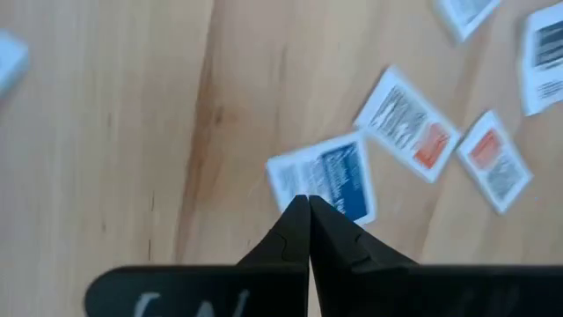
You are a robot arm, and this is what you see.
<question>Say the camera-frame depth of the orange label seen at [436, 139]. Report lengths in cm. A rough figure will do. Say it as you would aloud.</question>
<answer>Fifteen centimetres.</answer>
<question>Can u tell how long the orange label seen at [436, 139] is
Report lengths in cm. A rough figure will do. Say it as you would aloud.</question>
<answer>Two centimetres.</answer>
